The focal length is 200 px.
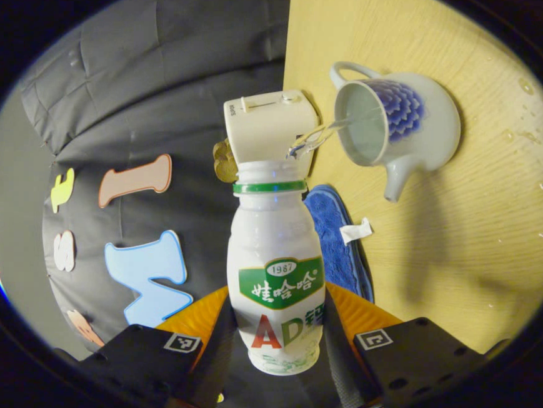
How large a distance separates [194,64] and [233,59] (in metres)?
0.108

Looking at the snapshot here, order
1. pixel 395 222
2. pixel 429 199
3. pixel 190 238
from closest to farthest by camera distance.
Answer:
1. pixel 429 199
2. pixel 395 222
3. pixel 190 238

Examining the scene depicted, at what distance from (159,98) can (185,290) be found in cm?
55.1

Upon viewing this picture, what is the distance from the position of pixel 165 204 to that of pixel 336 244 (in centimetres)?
40.9

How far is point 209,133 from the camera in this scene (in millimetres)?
440

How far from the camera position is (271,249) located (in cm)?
8.3

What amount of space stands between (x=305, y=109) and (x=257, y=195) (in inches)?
11.19

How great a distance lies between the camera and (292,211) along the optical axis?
89mm

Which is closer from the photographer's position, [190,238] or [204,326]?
[204,326]

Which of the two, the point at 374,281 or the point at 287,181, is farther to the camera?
the point at 374,281

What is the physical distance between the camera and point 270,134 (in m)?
0.305

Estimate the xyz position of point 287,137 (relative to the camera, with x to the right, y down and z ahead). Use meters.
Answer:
(0.027, -0.127, 0.318)

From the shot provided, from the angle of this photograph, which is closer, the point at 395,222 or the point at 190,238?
the point at 395,222

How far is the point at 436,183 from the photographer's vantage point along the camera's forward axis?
0.451ft

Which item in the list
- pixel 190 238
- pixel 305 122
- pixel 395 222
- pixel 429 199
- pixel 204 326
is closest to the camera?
pixel 204 326

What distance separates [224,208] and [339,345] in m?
0.431

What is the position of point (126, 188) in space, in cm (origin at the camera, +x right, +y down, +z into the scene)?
(-40.8, -4.8, 45.4)

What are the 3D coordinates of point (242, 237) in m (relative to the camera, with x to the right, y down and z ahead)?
(-0.013, 0.017, 0.089)

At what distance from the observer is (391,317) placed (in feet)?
0.243

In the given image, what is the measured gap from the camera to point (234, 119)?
0.943 feet

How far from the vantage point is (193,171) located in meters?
0.471

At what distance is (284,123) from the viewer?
29.9 centimetres

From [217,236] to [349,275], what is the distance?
1.002 feet
